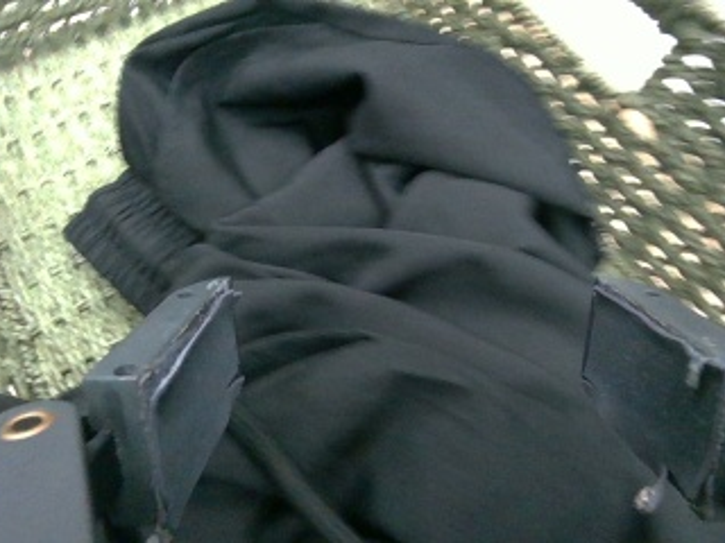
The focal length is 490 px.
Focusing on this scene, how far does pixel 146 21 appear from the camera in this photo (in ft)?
0.946

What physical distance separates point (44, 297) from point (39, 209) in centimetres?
4.7

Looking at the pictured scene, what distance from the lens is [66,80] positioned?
271mm

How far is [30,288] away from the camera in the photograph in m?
0.225

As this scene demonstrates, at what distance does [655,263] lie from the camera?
0.205m

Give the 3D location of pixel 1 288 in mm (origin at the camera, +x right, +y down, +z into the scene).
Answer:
(-163, 8, 224)

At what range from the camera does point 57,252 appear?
9.14 inches

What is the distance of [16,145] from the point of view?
0.836 ft

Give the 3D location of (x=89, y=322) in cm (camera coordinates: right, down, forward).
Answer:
(-12.0, 2.3, 21.9)

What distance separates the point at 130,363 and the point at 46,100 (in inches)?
10.31

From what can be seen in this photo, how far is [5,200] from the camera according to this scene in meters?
0.243

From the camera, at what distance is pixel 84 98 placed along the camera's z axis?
266 mm

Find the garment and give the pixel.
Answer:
[381, 281]
